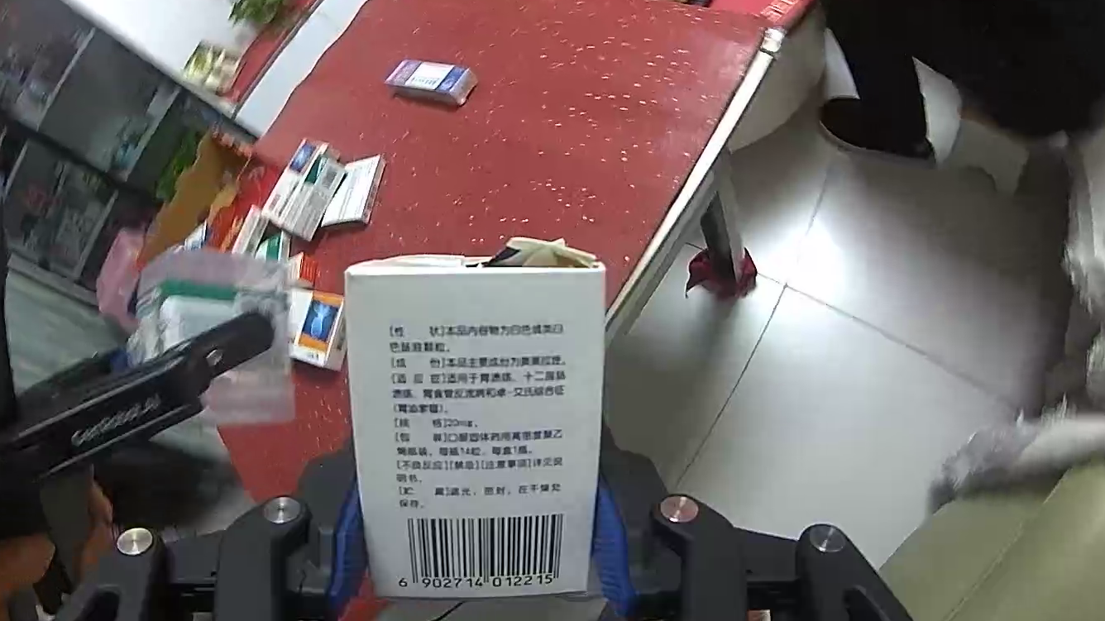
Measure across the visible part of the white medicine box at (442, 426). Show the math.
Real size ~ 4.7 cm
Edges: (351, 429), (602, 421)
Apparent size = sqrt((602 - 351)**2 + (429 - 421)**2) = 251 px
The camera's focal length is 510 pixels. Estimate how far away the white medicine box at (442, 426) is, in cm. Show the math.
Depth = focal length * real size / apparent size = 510 * 4.7 / 251 = 9.5 cm
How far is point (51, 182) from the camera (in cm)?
141.5
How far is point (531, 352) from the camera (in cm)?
9.0
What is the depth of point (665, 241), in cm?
40.8
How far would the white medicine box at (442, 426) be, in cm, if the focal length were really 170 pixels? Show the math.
Depth = focal length * real size / apparent size = 170 * 4.7 / 251 = 3.2 cm
